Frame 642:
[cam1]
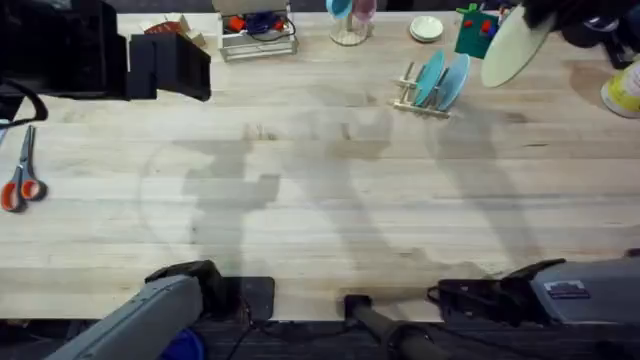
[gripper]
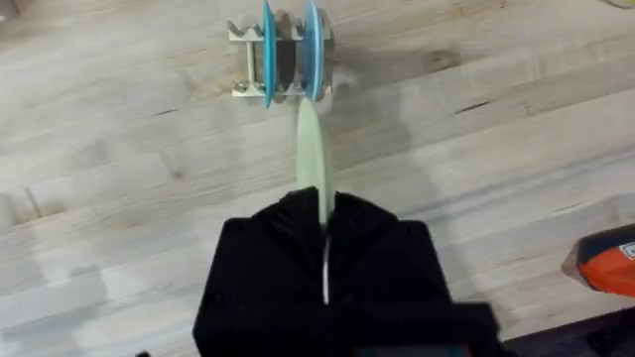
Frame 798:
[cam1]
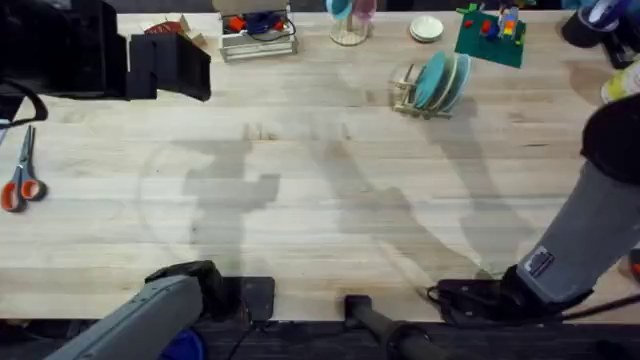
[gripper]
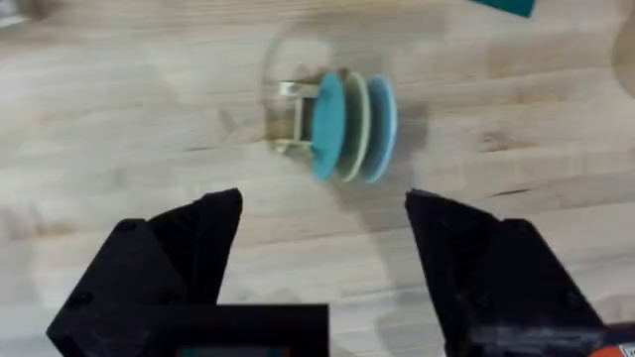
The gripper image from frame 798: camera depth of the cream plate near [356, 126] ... 35.5 cm
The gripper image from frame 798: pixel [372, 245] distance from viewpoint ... 48.5 cm
